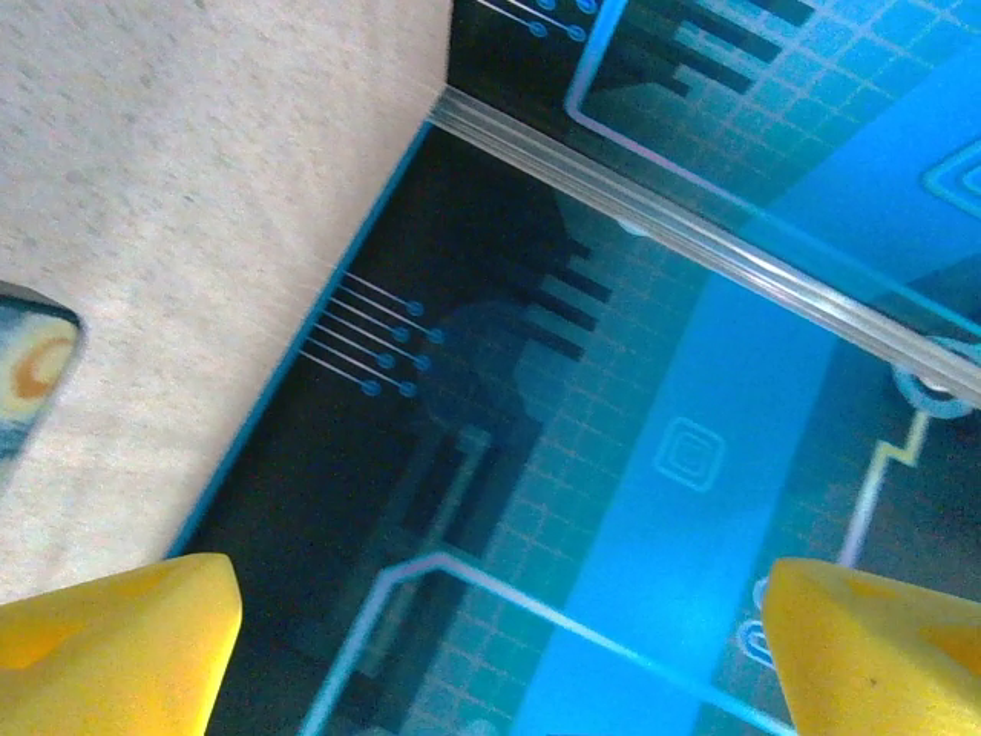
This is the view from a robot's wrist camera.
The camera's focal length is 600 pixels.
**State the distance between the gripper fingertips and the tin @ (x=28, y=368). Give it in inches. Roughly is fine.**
Approximately 6 inches.

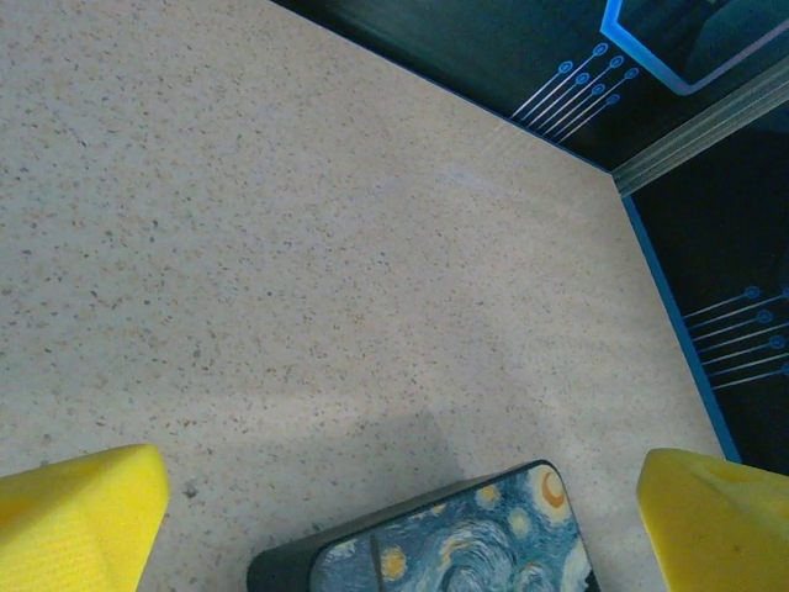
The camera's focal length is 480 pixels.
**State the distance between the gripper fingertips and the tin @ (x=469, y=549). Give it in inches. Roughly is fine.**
Approximately 7 inches.

